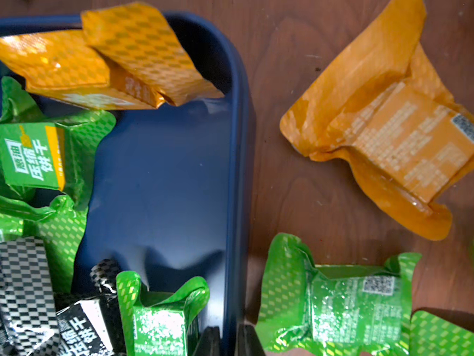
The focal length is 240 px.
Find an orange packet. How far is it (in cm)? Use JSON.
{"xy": [378, 114], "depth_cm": 10.3}
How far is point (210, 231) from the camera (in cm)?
13.4
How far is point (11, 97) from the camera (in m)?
0.123
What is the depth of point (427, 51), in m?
0.112
